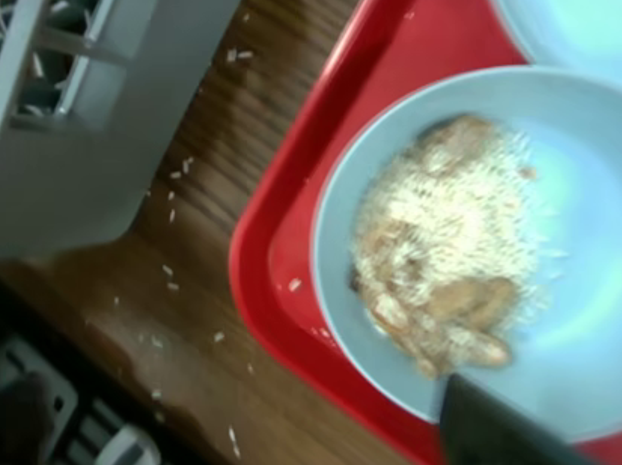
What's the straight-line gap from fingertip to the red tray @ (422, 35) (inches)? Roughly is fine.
6 inches

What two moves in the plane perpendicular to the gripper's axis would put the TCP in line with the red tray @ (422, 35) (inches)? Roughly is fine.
3 inches right, 2 inches up

